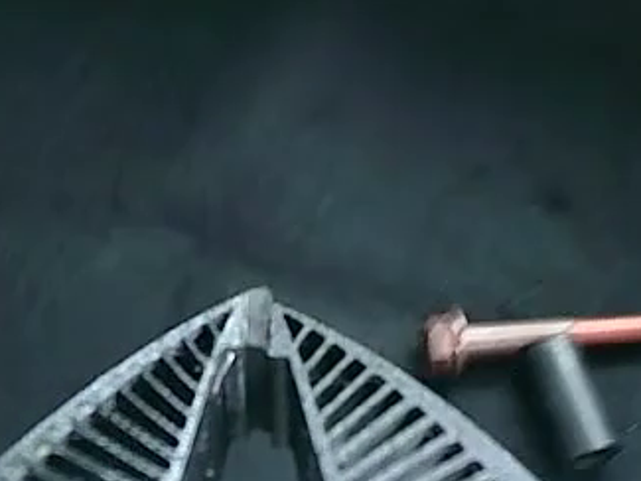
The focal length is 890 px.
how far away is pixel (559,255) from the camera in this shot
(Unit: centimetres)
about 26.9 cm
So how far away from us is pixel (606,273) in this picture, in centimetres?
about 26.8 cm
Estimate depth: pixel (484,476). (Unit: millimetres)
about 92 mm
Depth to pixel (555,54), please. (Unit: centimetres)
about 31.1 cm
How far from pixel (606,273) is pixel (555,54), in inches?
about 3.4 in
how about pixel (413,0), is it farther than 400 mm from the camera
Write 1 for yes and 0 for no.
0
